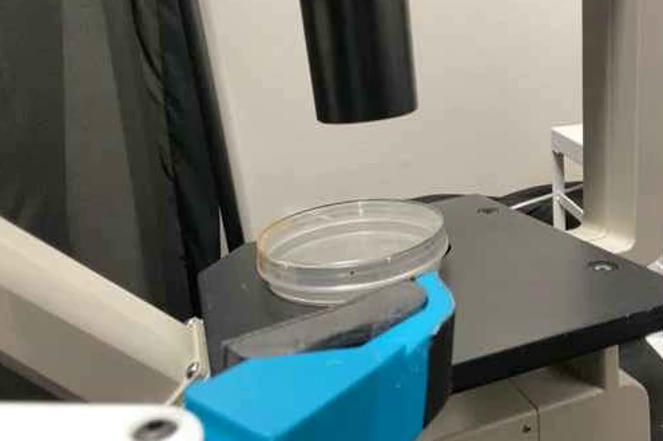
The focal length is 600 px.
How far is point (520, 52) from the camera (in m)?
0.961
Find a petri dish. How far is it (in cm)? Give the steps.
Position in the image: (326, 255)
Edge pixels: (258, 271), (444, 229)
Apparent size = √((444 - 258)² + (271 - 229)²) = 191 px
True size ≈ 8.4 cm
Depth = focal length × true size / apparent size = 600 × 8.4 / 191 = 26.4 cm
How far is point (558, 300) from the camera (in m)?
0.230
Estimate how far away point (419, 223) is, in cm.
27.4
